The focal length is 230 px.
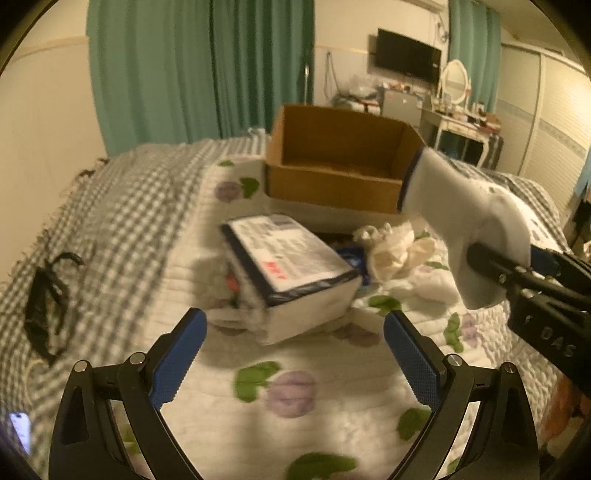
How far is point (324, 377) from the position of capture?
17.1 centimetres

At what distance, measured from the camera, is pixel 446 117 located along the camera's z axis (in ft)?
4.772

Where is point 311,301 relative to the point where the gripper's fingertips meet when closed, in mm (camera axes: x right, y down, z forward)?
(11, 0, 16)

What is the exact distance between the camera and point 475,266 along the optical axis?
0.358ft

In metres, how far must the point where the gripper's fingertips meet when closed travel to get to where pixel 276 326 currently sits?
0.025

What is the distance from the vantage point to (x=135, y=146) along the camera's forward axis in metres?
0.754

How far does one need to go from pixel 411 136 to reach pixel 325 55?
6.343ft

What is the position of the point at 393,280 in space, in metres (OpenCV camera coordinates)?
(0.109, 0.036, 0.235)

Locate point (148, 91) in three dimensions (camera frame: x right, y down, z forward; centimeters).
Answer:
(-69.3, -74.4, 71.8)

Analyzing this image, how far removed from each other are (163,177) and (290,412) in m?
0.380

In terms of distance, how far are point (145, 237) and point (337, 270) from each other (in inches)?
9.80

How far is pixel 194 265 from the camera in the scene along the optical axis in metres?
0.236

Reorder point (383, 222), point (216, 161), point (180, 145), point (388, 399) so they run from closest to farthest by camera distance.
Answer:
point (388, 399)
point (383, 222)
point (216, 161)
point (180, 145)

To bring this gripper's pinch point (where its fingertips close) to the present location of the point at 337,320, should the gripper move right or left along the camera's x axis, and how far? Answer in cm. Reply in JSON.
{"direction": "right", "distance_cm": 4.1}

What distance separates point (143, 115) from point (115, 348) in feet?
3.470

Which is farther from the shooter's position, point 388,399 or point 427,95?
point 427,95

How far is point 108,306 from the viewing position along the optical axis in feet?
0.562

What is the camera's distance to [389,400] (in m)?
0.151

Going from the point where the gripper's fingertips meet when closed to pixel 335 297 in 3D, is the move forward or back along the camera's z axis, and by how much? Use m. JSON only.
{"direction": "forward", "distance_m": 0.030}

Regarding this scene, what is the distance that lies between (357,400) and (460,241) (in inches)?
5.80

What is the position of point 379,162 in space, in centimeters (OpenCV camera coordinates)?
(15.7, -15.9, 38.0)

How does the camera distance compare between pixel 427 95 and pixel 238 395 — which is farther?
pixel 427 95

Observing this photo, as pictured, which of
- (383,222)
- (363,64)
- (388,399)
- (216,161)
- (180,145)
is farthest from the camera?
(363,64)

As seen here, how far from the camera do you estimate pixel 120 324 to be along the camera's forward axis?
0.165 m

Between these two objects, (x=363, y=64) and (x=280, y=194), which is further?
(x=363, y=64)

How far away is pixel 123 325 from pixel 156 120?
3.702 feet

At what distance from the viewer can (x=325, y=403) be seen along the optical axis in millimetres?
155
